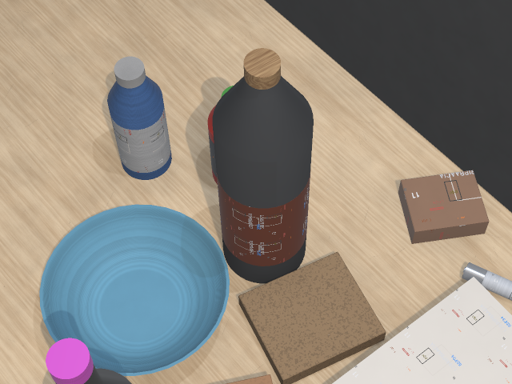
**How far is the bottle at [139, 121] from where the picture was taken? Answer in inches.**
~40 inches

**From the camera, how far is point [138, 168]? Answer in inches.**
~43 inches

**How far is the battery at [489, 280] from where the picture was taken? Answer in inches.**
~40 inches

